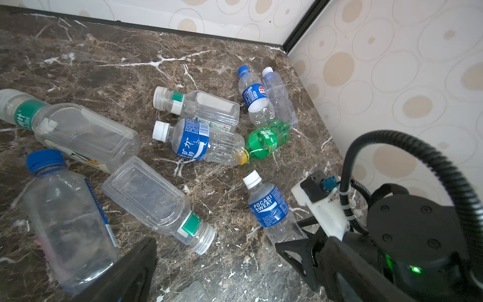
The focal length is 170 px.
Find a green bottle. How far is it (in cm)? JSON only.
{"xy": [270, 136], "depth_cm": 36.6}
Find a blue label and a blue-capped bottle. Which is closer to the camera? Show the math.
Blue label: pixel (269, 209), depth ≈ 28.7 cm
Blue-capped bottle: pixel (257, 102), depth ≈ 40.3 cm
Compare the depths: 28.7 < 40.3
Closer: blue label
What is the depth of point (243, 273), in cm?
29.8
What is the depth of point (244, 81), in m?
0.42
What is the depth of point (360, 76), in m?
0.55
